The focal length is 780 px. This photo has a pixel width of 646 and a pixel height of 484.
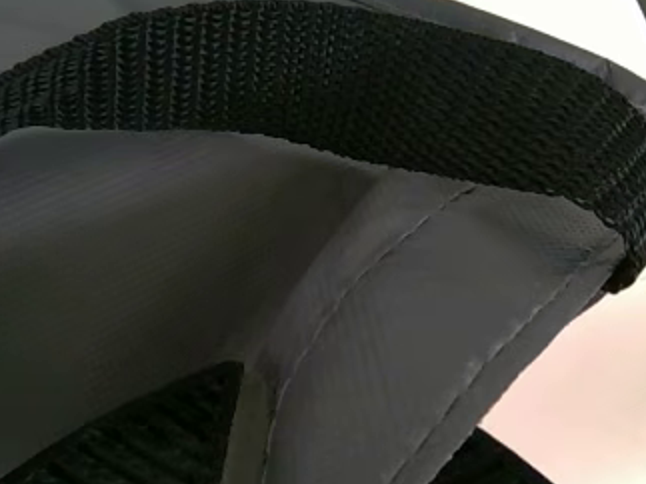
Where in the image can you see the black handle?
[301, 71]

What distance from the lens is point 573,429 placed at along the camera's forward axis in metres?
0.41

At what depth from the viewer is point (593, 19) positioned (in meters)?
0.52

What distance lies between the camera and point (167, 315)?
9.82 inches

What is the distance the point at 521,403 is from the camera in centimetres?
40.4
